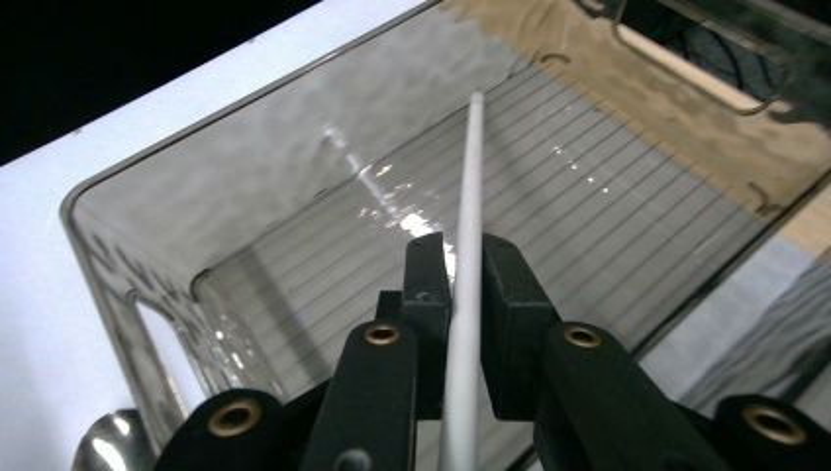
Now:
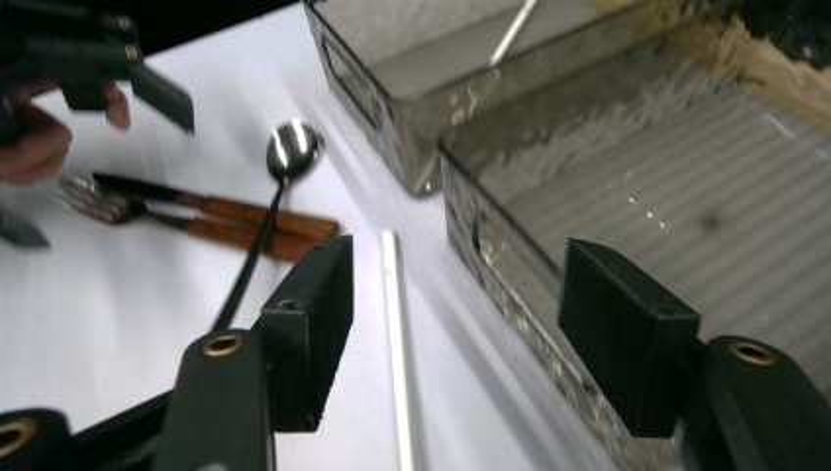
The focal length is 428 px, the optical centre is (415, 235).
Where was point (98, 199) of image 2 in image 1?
out of view
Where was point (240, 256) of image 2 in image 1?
out of view
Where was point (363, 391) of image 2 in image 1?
out of view
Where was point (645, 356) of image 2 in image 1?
on the gripper
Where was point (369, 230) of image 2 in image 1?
out of view
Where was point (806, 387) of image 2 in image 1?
on the gripper
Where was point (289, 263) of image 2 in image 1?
out of view
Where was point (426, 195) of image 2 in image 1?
out of view
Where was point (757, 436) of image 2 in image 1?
on the gripper
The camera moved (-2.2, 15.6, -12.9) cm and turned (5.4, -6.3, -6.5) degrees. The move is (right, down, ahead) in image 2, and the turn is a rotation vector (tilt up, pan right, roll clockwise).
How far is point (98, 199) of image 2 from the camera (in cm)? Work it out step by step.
Same point in image 1: out of view, so can't triangulate
Depth by eye ≈ 29.3 cm
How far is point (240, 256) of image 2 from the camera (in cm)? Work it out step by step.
Same point in image 1: out of view, so can't triangulate
Depth by eye ≈ 26.0 cm
